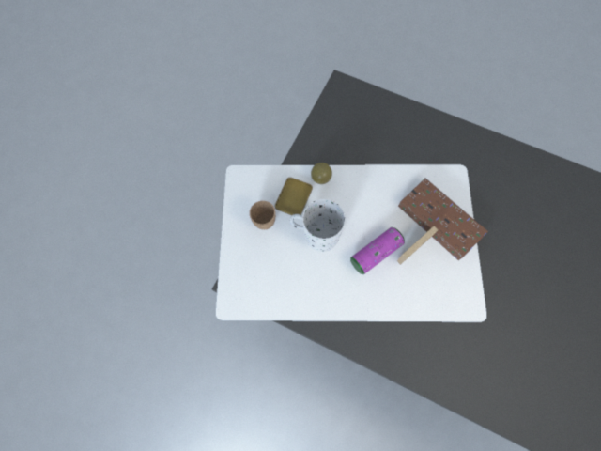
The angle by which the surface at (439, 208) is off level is 0°.
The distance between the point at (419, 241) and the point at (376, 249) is 101 millimetres.
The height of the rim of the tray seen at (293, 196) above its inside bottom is 8 millimetres.
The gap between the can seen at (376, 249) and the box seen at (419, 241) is 17 millimetres.
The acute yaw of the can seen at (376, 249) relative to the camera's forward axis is 56°.
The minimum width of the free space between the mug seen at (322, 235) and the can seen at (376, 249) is 48 millimetres.
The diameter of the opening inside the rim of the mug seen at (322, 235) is 93 millimetres.
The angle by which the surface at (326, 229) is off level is 0°.
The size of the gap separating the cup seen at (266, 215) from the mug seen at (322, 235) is 39 millimetres.
